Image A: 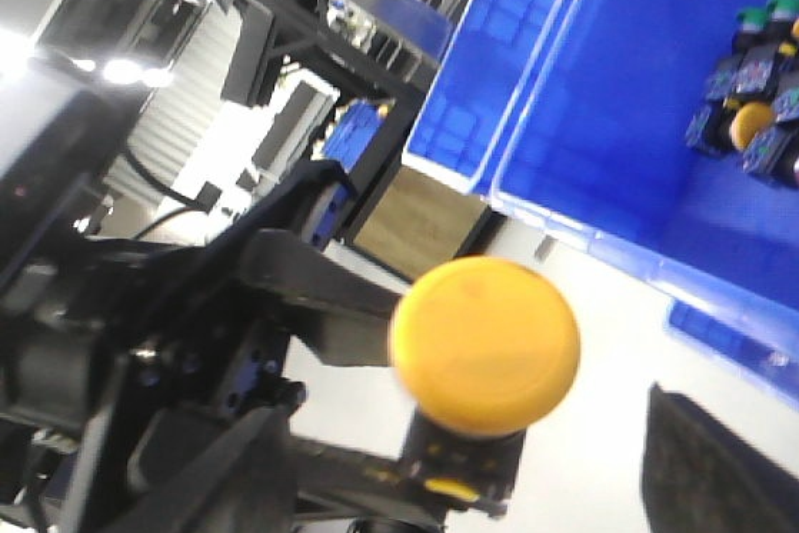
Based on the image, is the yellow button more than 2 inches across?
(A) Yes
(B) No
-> B
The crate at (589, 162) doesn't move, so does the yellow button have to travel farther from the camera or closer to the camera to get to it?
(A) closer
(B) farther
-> B
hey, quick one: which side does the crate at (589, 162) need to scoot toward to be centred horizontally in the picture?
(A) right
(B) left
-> B
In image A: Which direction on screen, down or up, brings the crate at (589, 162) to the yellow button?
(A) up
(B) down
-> B
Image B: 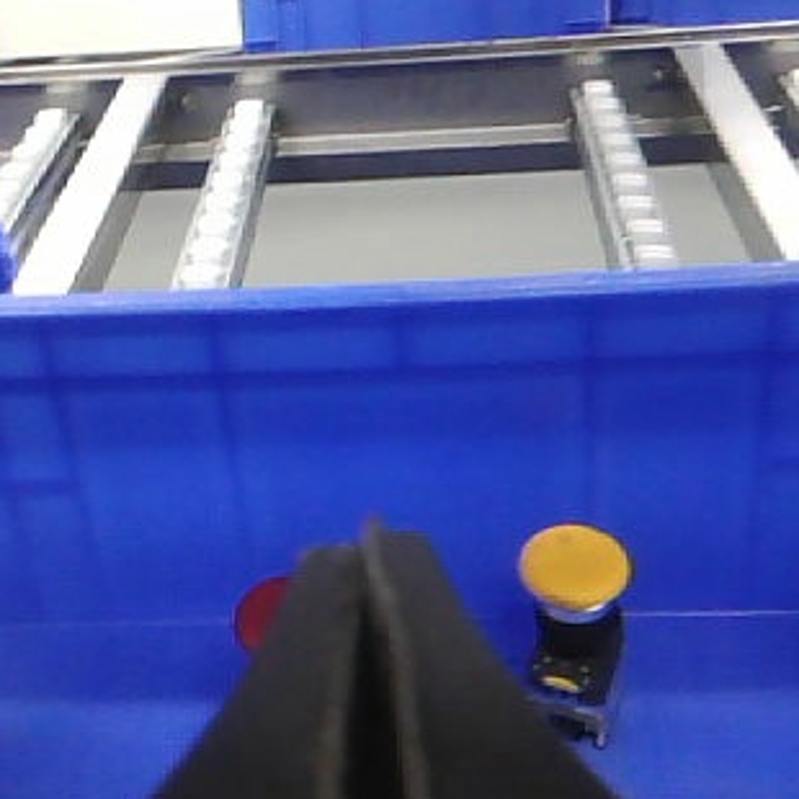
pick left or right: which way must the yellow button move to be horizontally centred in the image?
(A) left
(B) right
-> A
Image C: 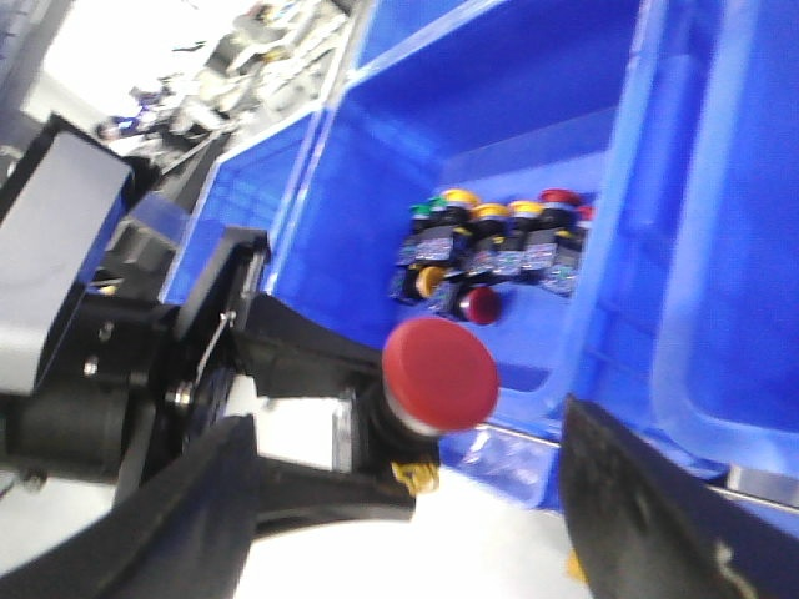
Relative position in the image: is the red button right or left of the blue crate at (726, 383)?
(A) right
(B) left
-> B
